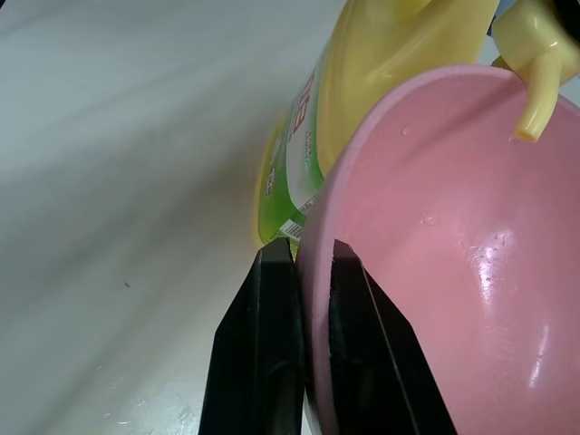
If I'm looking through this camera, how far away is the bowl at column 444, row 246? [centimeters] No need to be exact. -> 14cm
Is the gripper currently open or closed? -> Closed on a pink rim
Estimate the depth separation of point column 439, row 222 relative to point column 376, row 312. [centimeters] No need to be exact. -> 7cm
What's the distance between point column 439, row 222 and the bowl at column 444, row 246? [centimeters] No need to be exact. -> 1cm
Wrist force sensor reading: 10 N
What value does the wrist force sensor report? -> 10 N
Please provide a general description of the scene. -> Two black gripper fingers hold the rim of a glossy pink bowl-like container. Beside it is a yellow bottle with a green and white label, and a pale yellow nozzle extends over the container's rim. A plain, pale surface fills the left side of the view.
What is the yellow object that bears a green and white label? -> It is a plastic bottle.
